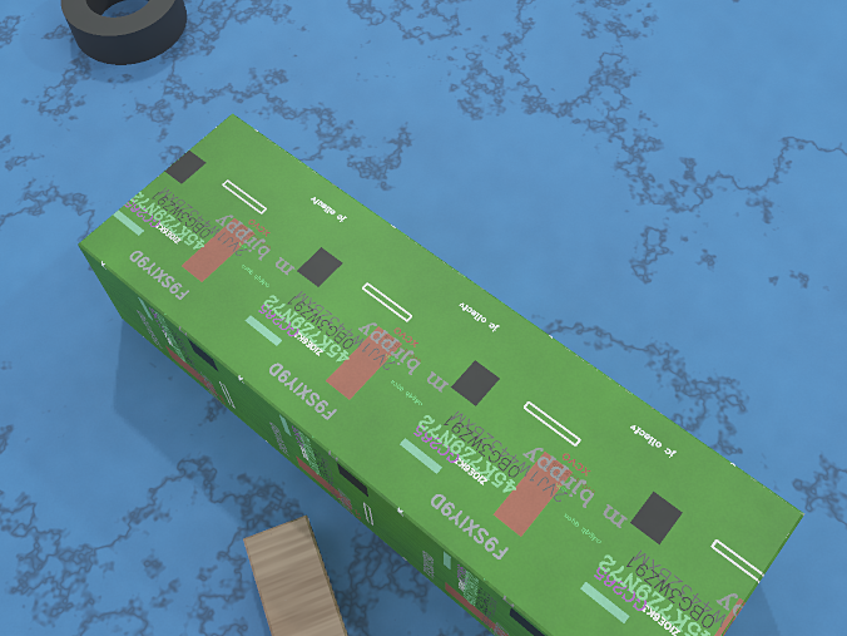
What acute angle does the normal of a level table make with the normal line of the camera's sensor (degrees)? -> 28
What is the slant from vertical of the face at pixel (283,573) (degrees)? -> 90
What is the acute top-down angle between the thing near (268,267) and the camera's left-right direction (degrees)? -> 40
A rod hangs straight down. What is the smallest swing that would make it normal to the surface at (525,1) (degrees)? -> 0
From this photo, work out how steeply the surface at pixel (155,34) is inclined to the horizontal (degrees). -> 90
